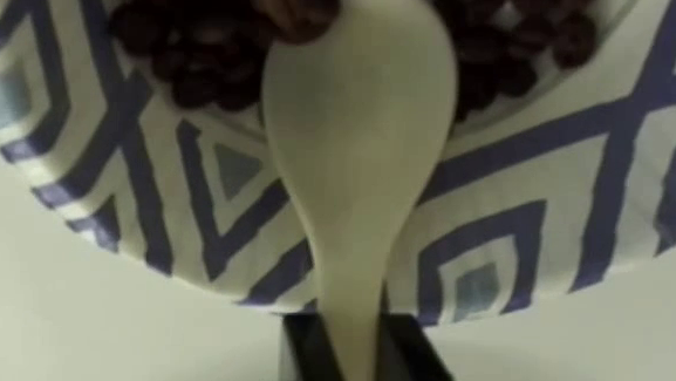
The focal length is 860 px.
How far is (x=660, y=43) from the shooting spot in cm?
16.4

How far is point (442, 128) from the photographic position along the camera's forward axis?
0.546 ft

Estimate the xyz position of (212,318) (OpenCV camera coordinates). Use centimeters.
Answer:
(-3.4, 3.4, 22.8)

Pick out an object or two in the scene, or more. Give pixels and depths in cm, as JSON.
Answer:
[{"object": "white spoon", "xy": [360, 106], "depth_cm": 16.4}]

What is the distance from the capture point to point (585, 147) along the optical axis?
0.171 metres

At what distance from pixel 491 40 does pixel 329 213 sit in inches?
1.72

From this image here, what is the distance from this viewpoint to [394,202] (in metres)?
0.165

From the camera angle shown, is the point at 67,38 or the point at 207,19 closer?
the point at 67,38

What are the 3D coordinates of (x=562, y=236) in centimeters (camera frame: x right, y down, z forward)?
(4.1, 0.9, 16.9)

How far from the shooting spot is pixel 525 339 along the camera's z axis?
249mm

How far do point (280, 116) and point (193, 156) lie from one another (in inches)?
0.72

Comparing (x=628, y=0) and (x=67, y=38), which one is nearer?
(x=67, y=38)

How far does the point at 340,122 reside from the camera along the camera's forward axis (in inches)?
6.45

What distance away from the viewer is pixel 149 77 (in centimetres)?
16.1

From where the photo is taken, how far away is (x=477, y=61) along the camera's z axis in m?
0.173

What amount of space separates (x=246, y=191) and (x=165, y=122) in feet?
0.071

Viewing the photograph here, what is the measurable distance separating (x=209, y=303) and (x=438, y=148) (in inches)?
3.38

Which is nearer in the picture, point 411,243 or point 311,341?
point 311,341
